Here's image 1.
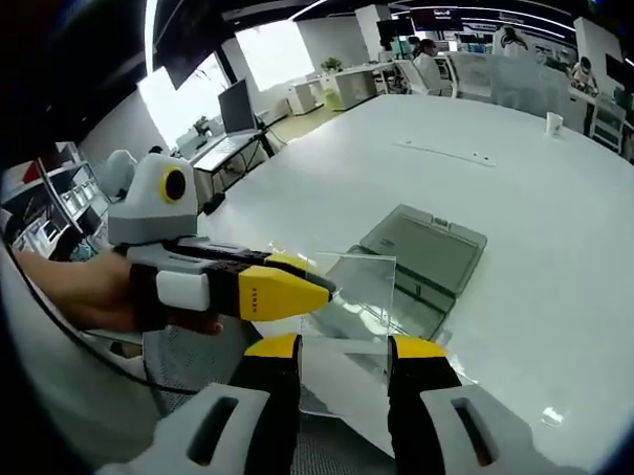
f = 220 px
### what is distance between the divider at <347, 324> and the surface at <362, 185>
419 mm

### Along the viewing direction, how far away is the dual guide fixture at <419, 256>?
287 mm

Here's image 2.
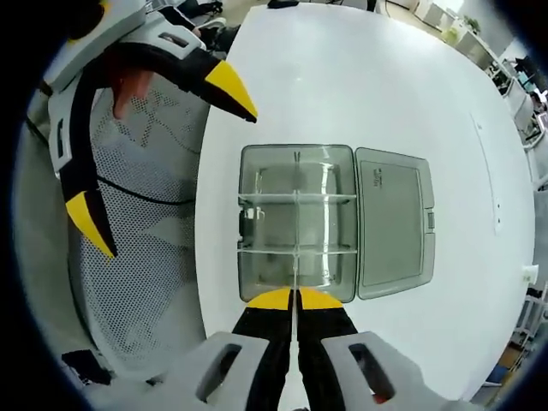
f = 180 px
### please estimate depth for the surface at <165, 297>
183 mm

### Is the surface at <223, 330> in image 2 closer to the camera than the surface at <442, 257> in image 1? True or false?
true

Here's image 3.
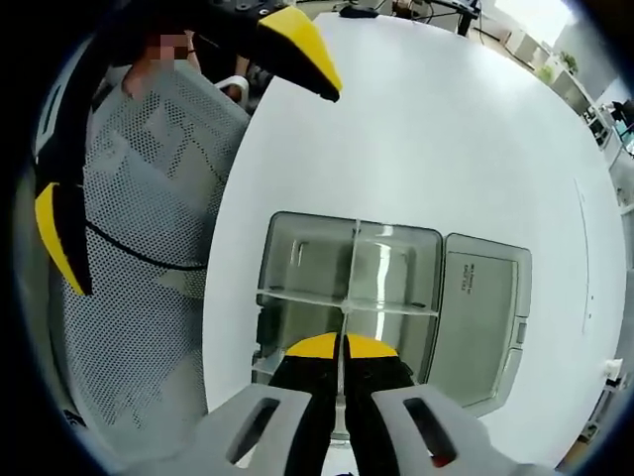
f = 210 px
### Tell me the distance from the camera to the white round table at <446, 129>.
199 mm

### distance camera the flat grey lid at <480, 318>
137 mm

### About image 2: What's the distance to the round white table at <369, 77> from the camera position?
237 mm

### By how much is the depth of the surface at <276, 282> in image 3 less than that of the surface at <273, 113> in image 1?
4199 mm

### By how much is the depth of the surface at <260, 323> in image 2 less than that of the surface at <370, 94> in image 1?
3648 mm

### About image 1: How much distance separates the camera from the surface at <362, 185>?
487 mm

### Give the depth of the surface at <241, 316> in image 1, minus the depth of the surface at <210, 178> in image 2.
-124 mm

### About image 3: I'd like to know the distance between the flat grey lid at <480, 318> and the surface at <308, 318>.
148 mm

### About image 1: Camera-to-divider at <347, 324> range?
113 mm

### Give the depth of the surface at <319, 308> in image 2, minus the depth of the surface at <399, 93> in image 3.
-134 mm

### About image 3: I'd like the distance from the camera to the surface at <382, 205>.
182 mm

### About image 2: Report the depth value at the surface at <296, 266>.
206 mm

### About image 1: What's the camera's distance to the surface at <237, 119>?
850 mm

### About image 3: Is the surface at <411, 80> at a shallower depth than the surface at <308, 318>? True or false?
false

